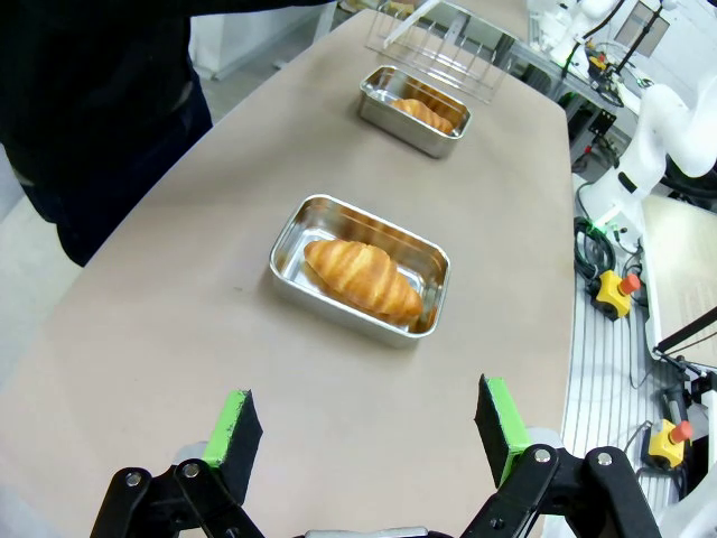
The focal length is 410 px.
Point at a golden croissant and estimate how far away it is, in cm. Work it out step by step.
Position in the image: (356, 269)
Endpoints: (305, 246), (422, 305)
Span in pixels = √((422 − 305)² + (305 − 246)²) = 131 px
True span ≈ 14.9 cm
Depth = focal length × true span ÷ span in pixels = 410 × 14.9 ÷ 131 = 46.6 cm
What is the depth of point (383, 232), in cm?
47.0
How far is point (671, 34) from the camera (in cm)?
211.6
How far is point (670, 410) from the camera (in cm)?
67.4
